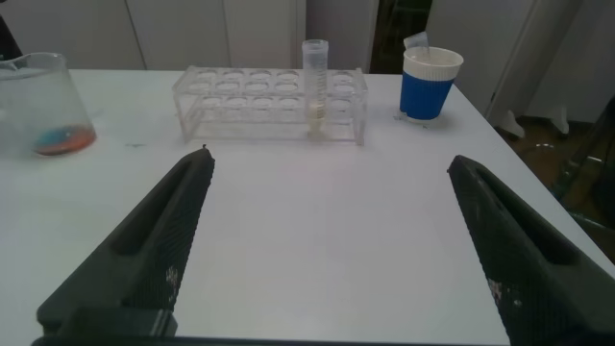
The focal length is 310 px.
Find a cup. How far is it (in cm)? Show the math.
Location: (432, 63)
Endpoints: (428, 121), (434, 47)
Span in pixels = sqrt((434 - 428)**2 + (121 - 47)**2) = 74 px
Actual span ~ 10.3 cm
Distance = focal length * actual span / span in pixels = 310 * 10.3 / 74 = 43.1 cm
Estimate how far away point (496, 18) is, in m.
1.328
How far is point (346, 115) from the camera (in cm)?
42.3
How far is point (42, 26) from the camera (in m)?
1.130
